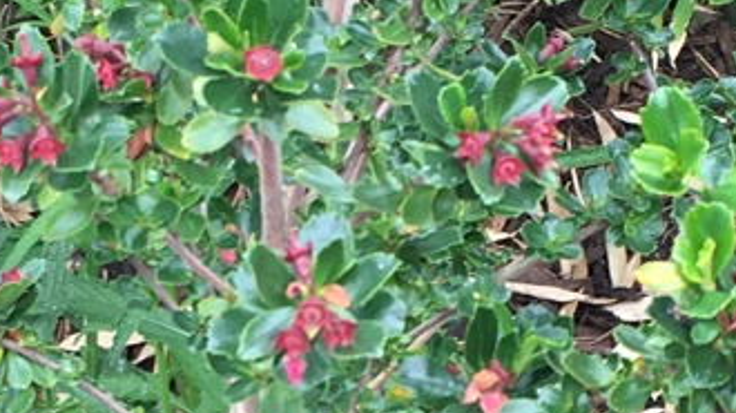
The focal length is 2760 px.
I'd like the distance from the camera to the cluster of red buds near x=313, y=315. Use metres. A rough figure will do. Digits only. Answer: 0.87
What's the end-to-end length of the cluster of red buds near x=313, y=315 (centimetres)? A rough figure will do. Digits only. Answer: 4
